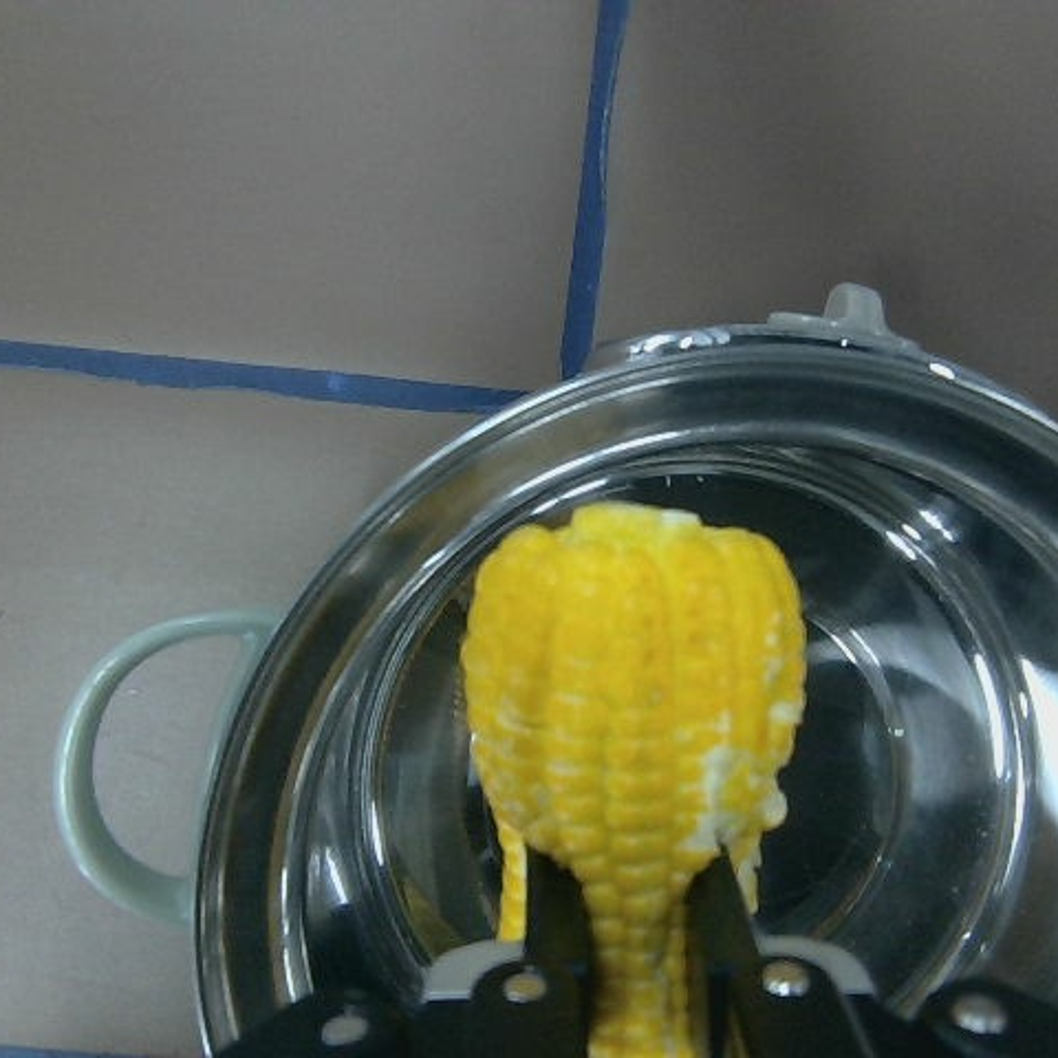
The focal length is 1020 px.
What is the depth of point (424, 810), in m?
0.274
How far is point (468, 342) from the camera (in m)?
0.342
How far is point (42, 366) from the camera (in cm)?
33.9
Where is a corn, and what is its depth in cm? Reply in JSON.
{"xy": [633, 644], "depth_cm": 14.8}
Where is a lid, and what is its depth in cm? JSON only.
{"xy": [1010, 781], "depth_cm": 28.7}
